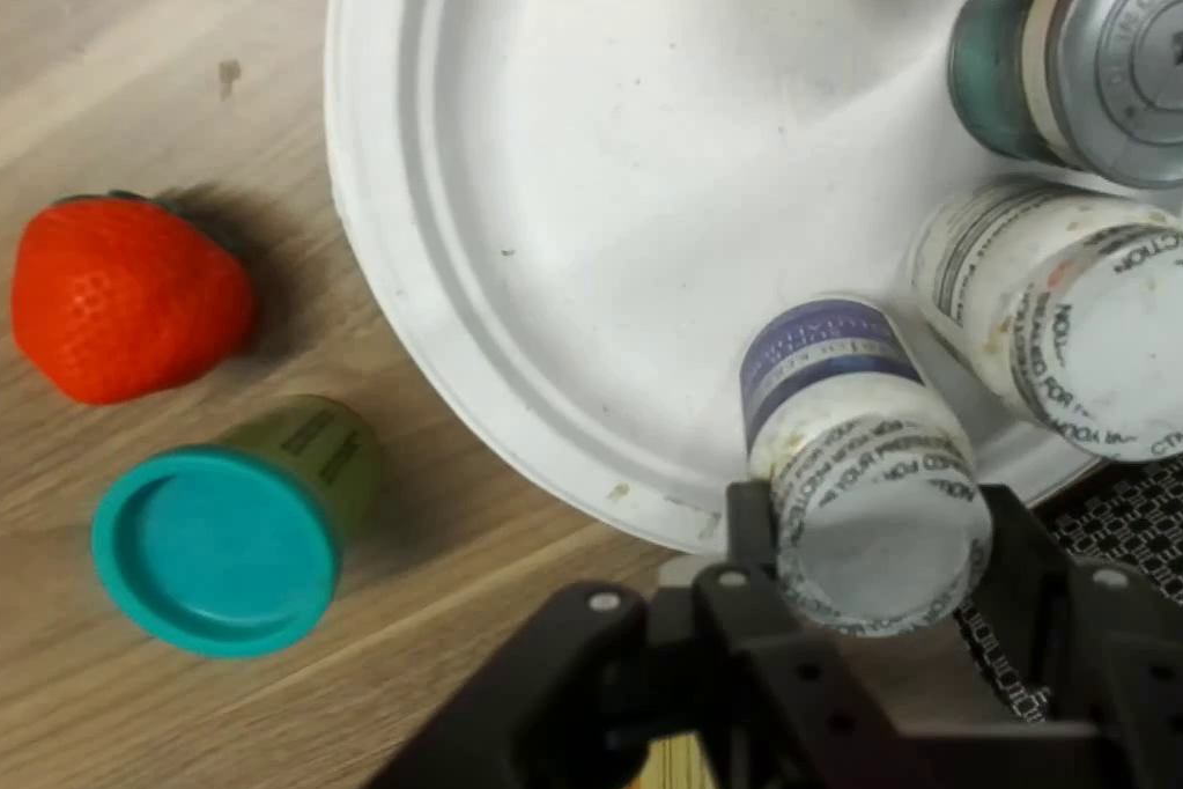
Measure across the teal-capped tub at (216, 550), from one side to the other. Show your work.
Actual size ≈ 5.0 cm
Edges: (211, 444), (294, 643)
Size in the image = √((294 − 211)² + (643 − 444)²) = 216 px
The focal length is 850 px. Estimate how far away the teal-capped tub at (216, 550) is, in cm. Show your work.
Depth = focal length × actual size ÷ size in the image = 850 × 5.0 ÷ 216 = 19.7 cm
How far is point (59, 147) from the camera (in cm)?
20.4
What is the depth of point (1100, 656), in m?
0.099
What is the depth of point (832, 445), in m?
0.156
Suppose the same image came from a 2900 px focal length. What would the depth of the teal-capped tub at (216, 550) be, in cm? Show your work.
Depth = focal length × actual size ÷ size in the image = 2900 × 5.0 ÷ 216 = 67.1 cm
